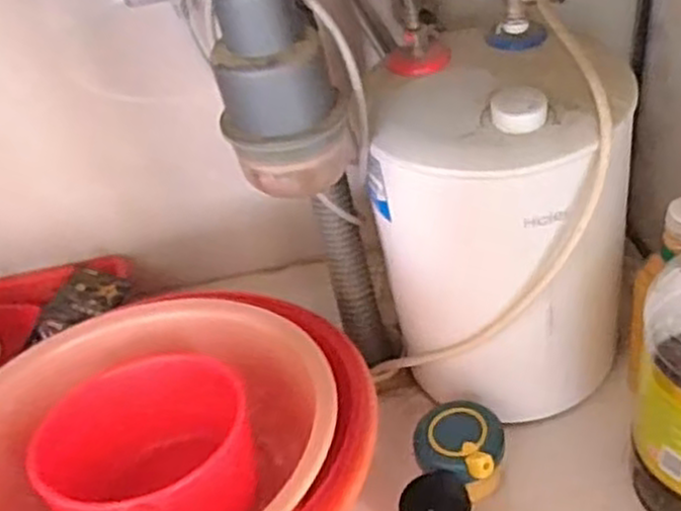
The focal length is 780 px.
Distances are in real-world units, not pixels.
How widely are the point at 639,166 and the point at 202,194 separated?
1.856 ft

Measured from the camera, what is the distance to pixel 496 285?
0.662 m

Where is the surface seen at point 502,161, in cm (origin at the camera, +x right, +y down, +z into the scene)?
(12.6, -7.3, 59.7)

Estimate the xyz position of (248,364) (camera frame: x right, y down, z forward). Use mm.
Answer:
(-88, 110, 795)

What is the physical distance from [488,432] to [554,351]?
0.103 metres

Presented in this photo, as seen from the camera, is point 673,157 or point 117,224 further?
point 117,224

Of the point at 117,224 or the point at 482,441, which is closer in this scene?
the point at 482,441

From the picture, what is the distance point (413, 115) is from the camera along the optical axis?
636mm

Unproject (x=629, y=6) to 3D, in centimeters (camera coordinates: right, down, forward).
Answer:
(32.3, -27.9, 85.1)

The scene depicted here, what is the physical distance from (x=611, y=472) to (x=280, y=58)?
52.5 centimetres

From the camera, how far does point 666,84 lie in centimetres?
78.1

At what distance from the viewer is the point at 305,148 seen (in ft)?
1.819

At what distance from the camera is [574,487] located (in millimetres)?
758

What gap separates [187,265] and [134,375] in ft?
1.318

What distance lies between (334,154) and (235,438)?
0.269 m

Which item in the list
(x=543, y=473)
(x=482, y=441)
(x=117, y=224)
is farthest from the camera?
(x=117, y=224)

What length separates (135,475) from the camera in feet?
2.566

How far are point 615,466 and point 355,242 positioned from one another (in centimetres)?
36.5

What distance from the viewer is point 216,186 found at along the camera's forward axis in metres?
1.078

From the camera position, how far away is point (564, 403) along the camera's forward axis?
0.787m

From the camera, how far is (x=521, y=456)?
793mm

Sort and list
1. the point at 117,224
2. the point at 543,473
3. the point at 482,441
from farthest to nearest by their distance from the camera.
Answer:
the point at 117,224, the point at 543,473, the point at 482,441

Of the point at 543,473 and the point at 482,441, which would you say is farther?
the point at 543,473
